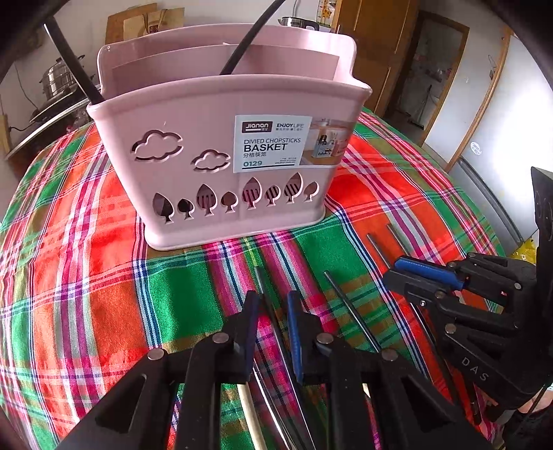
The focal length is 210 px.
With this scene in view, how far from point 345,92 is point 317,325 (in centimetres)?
11.1

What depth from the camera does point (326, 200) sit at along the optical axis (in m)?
0.178

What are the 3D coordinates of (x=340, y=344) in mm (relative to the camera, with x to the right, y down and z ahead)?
(26, 40, 73)

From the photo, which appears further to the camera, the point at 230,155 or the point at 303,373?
the point at 230,155

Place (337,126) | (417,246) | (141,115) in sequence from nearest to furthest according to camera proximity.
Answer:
(141,115) → (337,126) → (417,246)

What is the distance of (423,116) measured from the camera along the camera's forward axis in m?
2.518

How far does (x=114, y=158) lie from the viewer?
0.077 m

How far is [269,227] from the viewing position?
0.509ft

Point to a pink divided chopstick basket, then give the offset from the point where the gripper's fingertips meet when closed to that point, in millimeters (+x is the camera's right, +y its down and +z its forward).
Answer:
(221, 162), offset (-27, -75, -30)

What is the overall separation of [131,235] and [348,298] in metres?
0.164

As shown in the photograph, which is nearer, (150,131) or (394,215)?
(150,131)

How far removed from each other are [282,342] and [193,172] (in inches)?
4.15

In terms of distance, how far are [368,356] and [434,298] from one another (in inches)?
2.83

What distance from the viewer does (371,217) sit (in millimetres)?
176

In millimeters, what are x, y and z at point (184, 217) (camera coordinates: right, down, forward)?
(-57, -16, 127)

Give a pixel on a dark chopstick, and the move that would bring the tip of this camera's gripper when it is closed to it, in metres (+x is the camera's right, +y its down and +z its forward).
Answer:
[266,294], offset (-0.005, -0.003, -0.002)

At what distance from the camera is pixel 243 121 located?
0.084m

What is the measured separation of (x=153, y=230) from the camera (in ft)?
0.420

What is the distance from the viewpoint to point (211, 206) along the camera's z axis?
0.128 m
